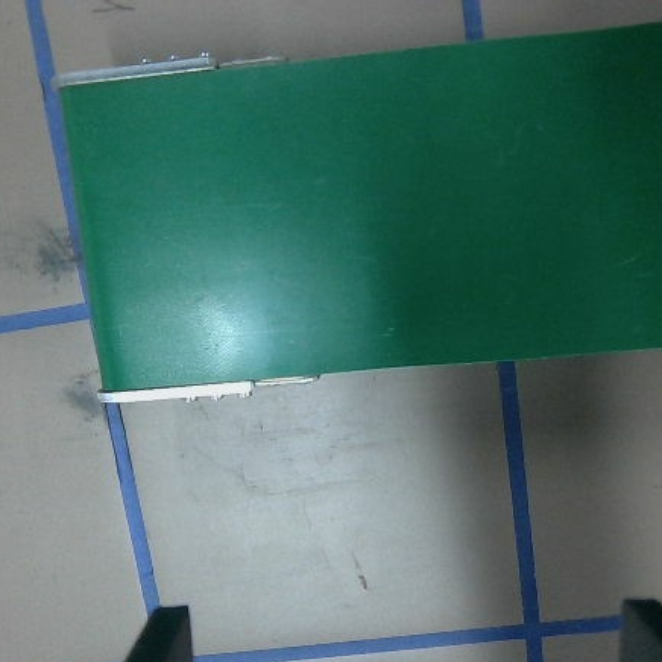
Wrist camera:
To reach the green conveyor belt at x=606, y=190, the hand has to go right.
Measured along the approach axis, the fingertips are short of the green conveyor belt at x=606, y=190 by 189 millimetres.
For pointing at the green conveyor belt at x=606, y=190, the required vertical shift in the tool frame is up.
